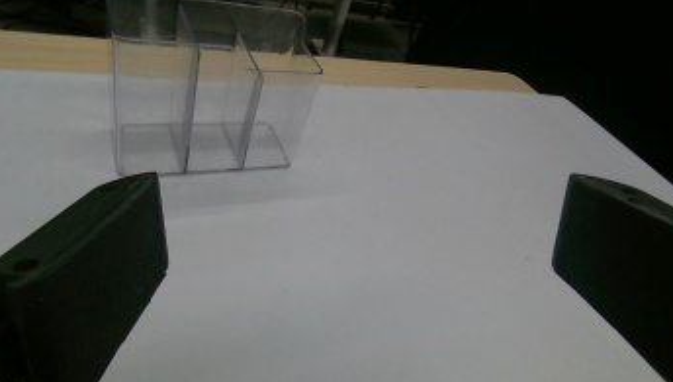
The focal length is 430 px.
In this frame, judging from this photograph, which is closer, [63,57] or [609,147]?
[63,57]

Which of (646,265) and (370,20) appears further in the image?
(370,20)

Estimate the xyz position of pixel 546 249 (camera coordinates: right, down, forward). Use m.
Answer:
(0.180, 0.050, 0.365)

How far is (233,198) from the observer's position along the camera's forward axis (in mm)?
296

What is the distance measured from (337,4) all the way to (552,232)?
4.914 feet

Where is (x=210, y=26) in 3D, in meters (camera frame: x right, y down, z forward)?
(-0.086, -0.112, 0.285)

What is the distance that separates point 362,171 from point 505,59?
1.131m

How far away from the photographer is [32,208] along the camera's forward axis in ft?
0.792

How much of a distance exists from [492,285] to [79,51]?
41.5cm

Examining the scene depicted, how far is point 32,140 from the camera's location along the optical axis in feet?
0.905

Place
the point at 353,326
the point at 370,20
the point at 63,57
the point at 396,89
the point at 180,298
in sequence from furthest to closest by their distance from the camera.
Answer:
the point at 370,20 > the point at 396,89 > the point at 63,57 > the point at 353,326 > the point at 180,298

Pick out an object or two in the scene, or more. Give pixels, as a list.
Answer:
- clear divided box (214, 89)

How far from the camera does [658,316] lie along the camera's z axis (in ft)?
0.253

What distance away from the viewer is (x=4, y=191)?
0.243 m

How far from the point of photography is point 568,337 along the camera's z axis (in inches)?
11.84

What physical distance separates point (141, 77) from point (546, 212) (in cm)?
36.4

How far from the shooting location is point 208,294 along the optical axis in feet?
0.785

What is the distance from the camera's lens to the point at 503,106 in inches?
21.74
